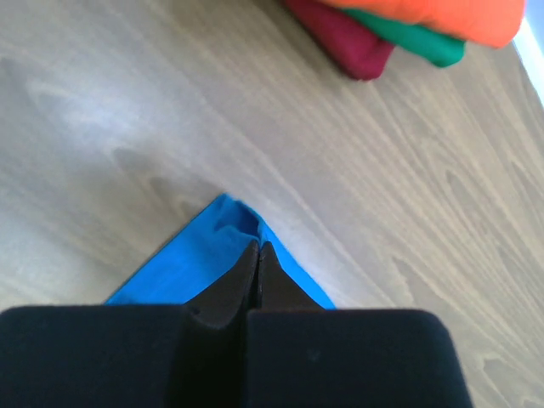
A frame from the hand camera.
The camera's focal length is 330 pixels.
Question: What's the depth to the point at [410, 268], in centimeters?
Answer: 29.6cm.

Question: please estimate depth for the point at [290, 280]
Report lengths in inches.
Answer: 3.9in.

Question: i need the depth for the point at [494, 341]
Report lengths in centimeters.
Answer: 36.0cm.

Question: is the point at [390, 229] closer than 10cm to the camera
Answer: No.

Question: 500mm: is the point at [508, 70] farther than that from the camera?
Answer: No.

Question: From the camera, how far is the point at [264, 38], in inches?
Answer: 8.6in.

